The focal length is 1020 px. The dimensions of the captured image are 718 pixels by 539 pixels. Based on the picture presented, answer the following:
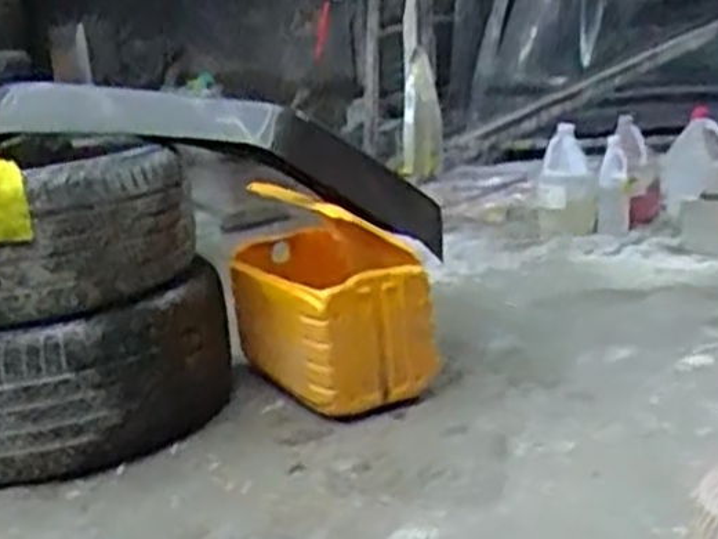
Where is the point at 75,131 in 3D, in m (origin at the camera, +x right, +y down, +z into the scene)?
(-0.584, -0.283, 2.081)

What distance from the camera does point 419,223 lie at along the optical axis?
198.7cm

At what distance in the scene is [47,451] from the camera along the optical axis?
5.128 feet

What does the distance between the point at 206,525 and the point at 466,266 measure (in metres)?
1.39

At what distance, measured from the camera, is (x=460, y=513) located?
1.39 meters

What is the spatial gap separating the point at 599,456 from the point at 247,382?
801 millimetres

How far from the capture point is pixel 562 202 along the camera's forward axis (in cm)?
275.6

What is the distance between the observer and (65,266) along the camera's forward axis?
1.57 meters

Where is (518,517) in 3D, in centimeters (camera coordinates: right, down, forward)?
(20.9, 32.5, 133.9)

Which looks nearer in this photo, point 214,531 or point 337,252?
point 214,531

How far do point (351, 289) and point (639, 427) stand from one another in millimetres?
513

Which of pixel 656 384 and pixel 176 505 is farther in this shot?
pixel 656 384

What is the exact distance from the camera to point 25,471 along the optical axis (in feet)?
5.13

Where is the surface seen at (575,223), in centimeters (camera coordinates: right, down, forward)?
(57.5, -12.3, 272.4)

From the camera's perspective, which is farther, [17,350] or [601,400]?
[601,400]

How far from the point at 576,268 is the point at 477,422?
41.22 inches

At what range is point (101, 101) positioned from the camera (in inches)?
82.35

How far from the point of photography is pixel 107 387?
1.58 m

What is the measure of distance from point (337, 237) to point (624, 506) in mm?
854

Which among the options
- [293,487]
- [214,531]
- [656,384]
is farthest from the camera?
[656,384]

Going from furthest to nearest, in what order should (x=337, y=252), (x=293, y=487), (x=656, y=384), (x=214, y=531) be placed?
(x=337, y=252), (x=656, y=384), (x=293, y=487), (x=214, y=531)

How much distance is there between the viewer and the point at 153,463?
1.64m

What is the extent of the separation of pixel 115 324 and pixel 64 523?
31.0 centimetres
